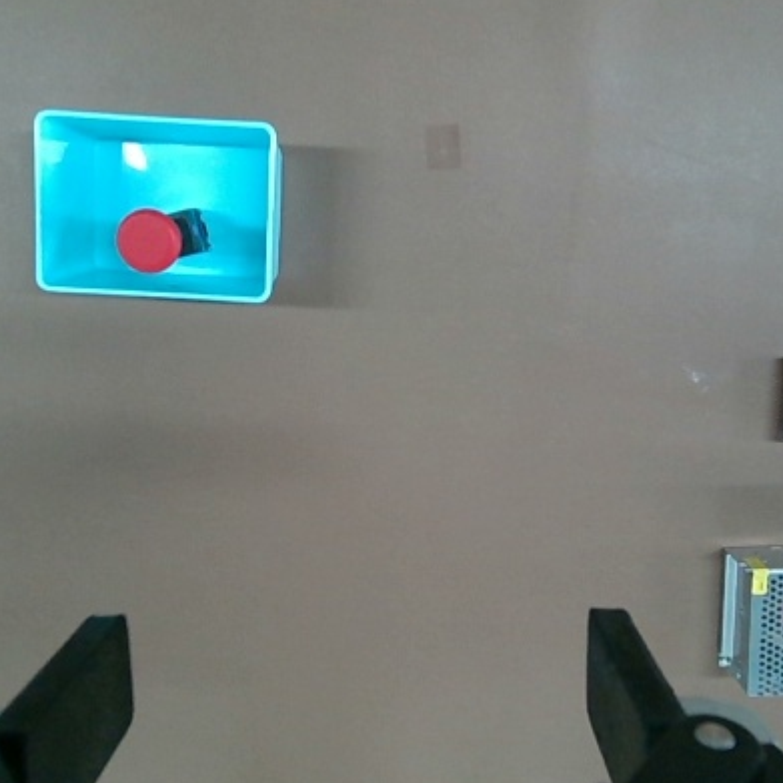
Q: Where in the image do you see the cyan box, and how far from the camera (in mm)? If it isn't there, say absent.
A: (x=155, y=121), 464 mm
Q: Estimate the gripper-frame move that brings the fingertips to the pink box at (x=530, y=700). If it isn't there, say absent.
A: absent
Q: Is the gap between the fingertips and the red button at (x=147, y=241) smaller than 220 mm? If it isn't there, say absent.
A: No.
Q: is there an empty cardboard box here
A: No.
